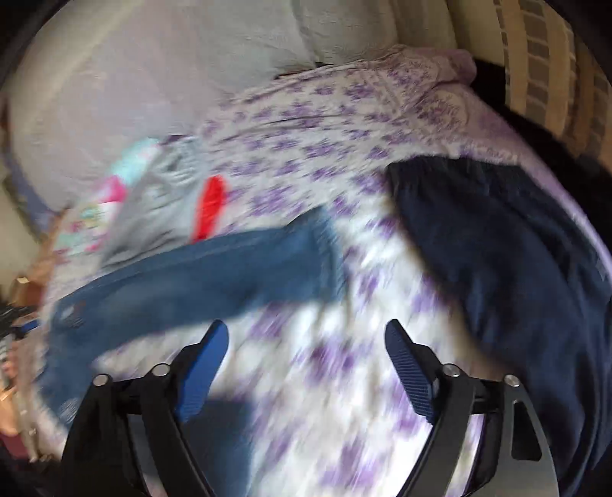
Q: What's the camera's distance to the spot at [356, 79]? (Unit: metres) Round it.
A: About 0.42 metres from the camera.
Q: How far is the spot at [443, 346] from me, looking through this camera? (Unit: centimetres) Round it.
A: That's 16 centimetres.
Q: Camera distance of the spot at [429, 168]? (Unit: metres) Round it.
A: Close to 0.26 metres.
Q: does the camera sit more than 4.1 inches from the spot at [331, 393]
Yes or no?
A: yes
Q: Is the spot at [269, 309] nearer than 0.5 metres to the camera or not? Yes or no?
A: yes
